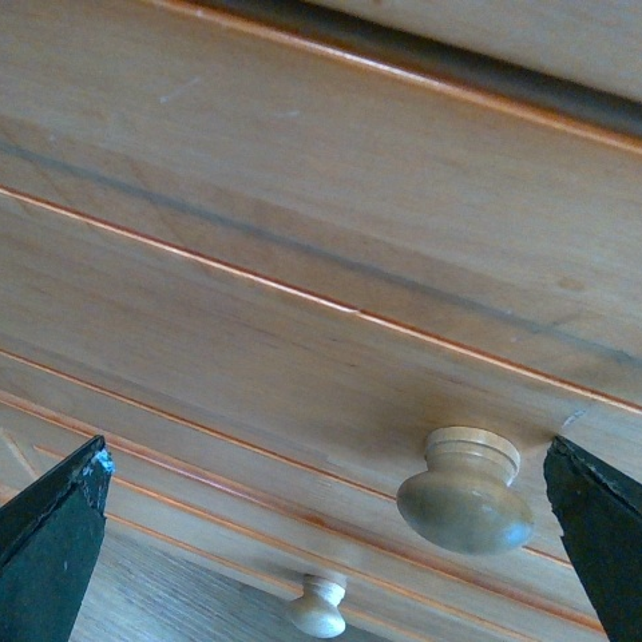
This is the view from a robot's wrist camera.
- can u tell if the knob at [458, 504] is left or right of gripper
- right
